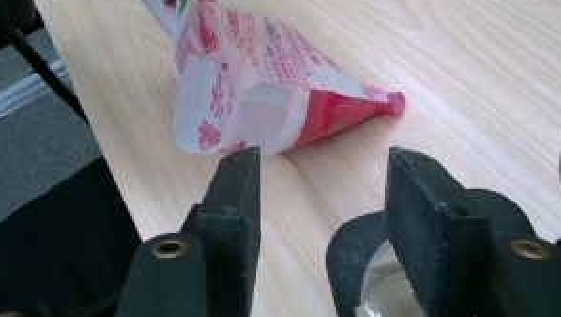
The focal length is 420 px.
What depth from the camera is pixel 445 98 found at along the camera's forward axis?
0.27 m

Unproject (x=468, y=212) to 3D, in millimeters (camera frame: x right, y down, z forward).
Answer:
(34, 10, 74)

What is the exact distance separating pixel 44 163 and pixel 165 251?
47.22 inches

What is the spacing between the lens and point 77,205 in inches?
15.36

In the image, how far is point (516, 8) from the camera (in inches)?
11.45

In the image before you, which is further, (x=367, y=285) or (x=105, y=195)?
(x=105, y=195)

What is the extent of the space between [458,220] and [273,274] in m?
0.17

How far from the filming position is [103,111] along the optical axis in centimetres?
31.5

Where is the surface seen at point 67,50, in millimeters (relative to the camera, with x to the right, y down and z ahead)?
(-182, -92, 355)

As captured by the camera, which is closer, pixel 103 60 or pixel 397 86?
pixel 397 86

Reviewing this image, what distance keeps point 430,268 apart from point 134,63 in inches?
12.14

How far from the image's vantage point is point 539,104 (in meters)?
0.25

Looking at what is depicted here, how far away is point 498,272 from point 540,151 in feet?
0.69

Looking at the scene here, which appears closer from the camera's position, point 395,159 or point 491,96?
point 395,159

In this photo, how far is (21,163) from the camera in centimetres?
111.7

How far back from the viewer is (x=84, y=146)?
110.5 centimetres

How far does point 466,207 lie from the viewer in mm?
75
